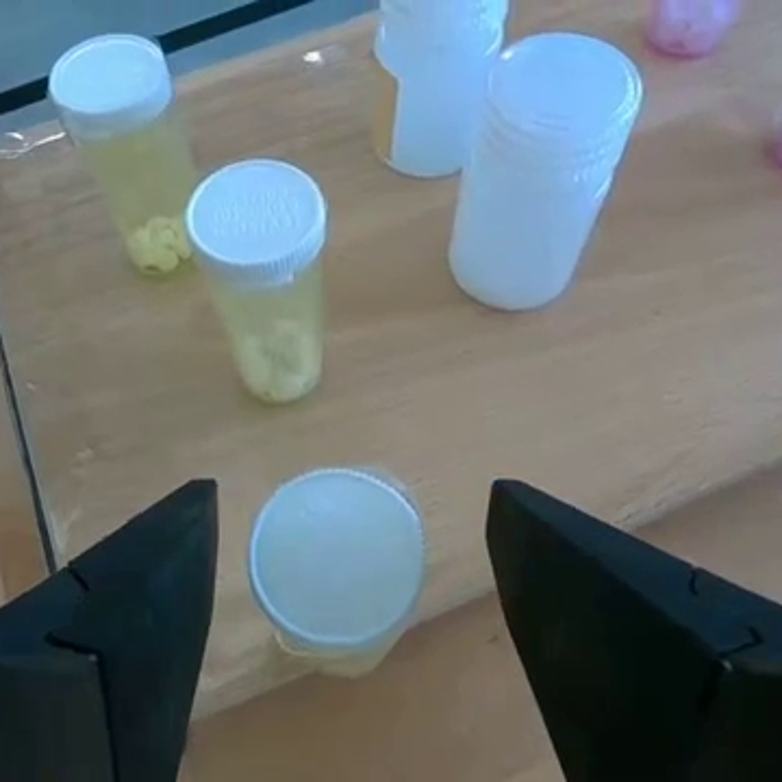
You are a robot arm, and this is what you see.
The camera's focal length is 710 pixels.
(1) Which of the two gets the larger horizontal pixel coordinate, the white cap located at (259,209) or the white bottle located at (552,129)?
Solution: the white bottle
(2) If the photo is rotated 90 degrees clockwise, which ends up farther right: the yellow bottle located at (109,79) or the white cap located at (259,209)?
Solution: the yellow bottle
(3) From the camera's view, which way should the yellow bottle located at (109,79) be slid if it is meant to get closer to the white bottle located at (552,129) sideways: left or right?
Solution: right
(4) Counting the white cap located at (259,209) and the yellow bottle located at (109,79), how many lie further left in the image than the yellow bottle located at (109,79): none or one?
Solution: none
